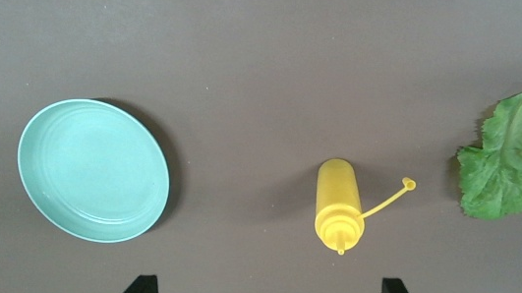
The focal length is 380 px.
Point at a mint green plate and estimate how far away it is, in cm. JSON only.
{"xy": [93, 171], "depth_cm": 50.7}
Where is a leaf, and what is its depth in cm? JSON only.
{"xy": [504, 178], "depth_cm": 47.7}
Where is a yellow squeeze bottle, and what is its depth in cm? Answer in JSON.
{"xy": [340, 217], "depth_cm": 35.2}
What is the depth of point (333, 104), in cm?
46.8
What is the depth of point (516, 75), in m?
0.447
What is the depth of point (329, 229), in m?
0.353
